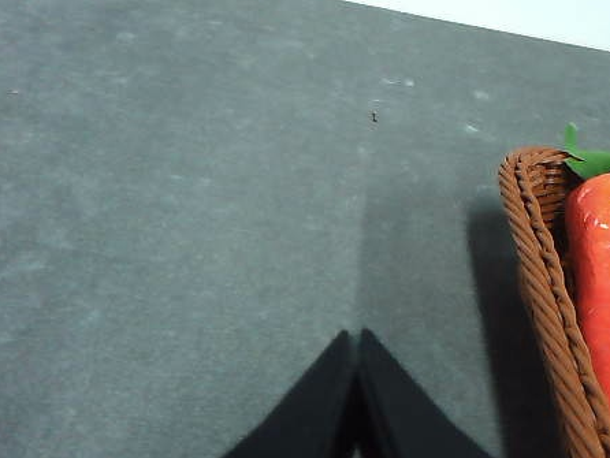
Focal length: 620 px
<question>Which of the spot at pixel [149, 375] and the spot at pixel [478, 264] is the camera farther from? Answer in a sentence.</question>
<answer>Comparing the spot at pixel [478, 264] and the spot at pixel [149, 375], the more distant object is the spot at pixel [478, 264].</answer>
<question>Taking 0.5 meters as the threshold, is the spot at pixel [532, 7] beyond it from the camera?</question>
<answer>yes</answer>
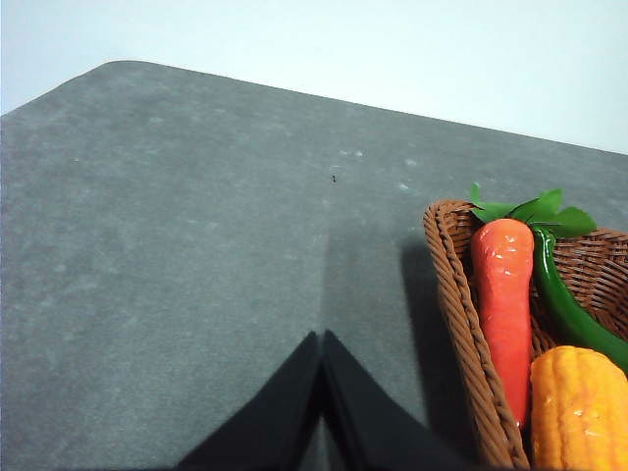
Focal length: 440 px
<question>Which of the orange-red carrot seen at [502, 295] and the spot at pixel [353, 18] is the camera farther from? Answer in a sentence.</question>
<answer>Comparing the spot at pixel [353, 18] and the orange-red carrot seen at [502, 295], the more distant object is the spot at pixel [353, 18].</answer>
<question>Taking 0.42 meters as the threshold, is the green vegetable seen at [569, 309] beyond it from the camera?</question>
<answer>no</answer>
